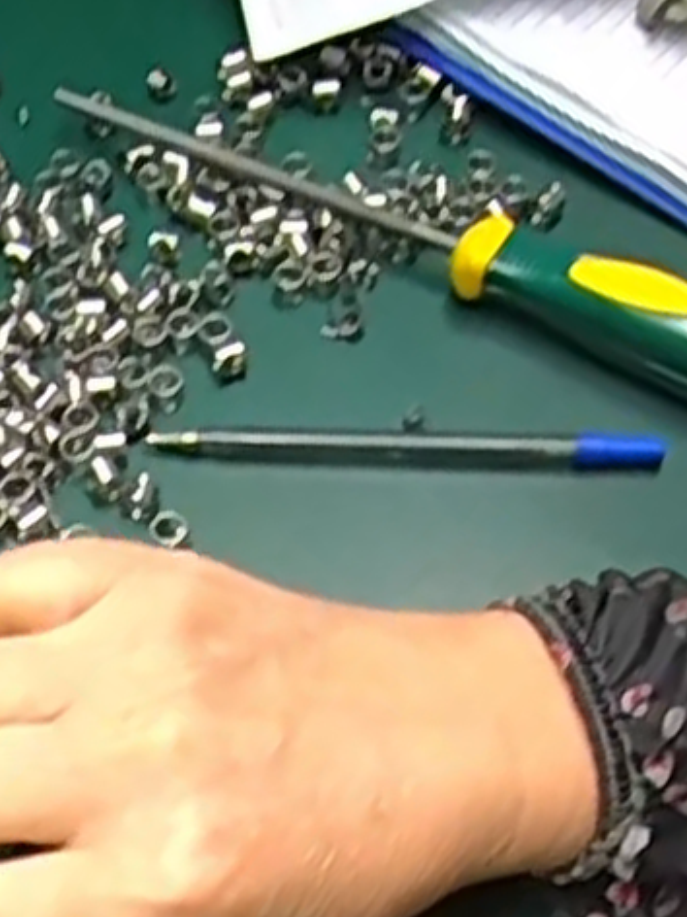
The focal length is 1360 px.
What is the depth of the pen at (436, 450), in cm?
38.2
